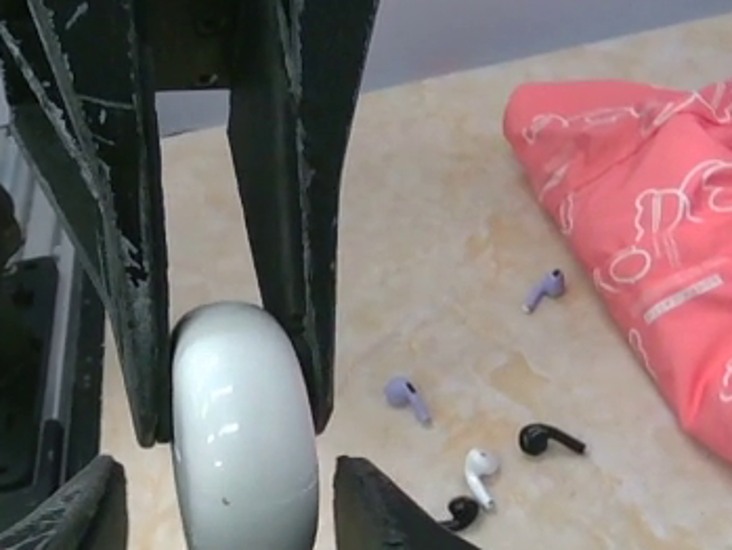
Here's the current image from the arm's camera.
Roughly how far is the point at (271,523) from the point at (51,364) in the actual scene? 43.7 cm
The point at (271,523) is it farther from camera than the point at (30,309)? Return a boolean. false
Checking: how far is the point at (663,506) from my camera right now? 40.5 cm
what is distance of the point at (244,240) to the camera 58.4 cm
